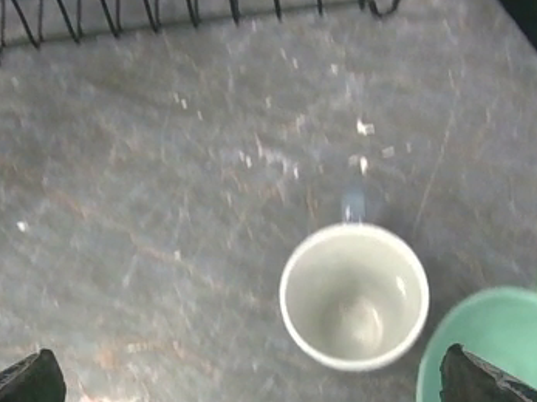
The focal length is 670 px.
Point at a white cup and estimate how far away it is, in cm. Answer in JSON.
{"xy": [353, 288], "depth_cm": 37.2}
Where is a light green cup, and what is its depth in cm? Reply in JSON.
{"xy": [508, 323], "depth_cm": 34.9}
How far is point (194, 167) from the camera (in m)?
0.430
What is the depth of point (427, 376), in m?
0.329
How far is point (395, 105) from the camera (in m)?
0.426
